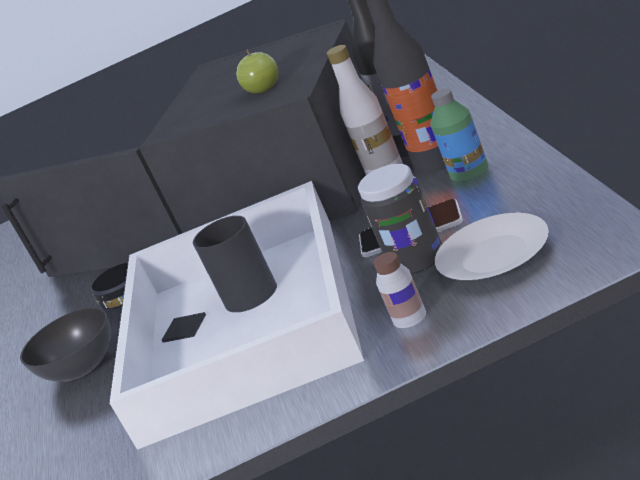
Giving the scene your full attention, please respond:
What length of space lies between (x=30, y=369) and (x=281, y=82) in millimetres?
569

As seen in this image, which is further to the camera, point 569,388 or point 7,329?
point 569,388

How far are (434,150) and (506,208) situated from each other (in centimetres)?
20.5

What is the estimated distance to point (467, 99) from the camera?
1890 mm

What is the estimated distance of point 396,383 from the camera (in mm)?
1263

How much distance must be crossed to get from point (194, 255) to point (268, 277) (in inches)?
6.98

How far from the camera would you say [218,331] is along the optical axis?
1.522m

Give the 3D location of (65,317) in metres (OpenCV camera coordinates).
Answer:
(-0.376, 0.115, 1.630)

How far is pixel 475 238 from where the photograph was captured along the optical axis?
1.459m

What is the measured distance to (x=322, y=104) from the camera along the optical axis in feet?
5.374

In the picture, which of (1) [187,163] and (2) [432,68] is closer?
(1) [187,163]

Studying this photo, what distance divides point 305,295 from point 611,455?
80.7cm

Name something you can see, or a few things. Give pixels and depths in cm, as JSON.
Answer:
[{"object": "bottle", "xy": [398, 291], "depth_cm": 132.9}]

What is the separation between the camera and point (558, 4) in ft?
13.503

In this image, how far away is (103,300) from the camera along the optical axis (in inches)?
67.29

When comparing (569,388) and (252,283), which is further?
(569,388)

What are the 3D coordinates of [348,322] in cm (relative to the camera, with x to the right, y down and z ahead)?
(3.4, 9.9, 132.5)

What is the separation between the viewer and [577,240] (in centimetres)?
137.5
